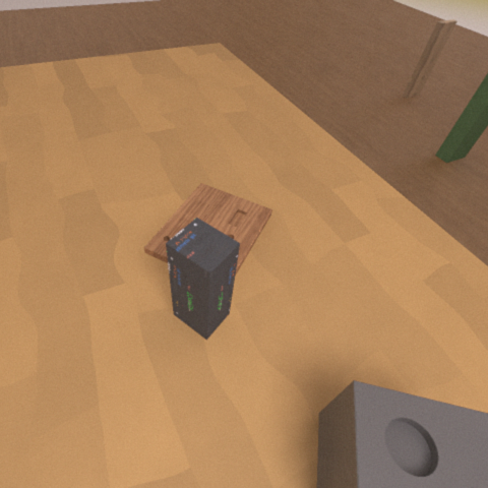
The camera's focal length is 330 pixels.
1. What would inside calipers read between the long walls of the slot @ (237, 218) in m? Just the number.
0.011
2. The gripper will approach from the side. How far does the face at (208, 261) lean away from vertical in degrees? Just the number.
90
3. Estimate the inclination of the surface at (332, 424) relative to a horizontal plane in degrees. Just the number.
90
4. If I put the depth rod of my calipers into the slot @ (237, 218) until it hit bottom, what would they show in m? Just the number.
0.004
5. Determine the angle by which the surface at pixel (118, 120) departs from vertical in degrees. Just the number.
90
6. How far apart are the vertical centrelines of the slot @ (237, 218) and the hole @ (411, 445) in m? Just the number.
0.230
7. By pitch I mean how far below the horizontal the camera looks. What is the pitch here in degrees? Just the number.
49
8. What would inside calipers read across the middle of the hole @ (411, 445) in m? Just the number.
0.026
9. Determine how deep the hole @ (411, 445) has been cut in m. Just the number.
0.006
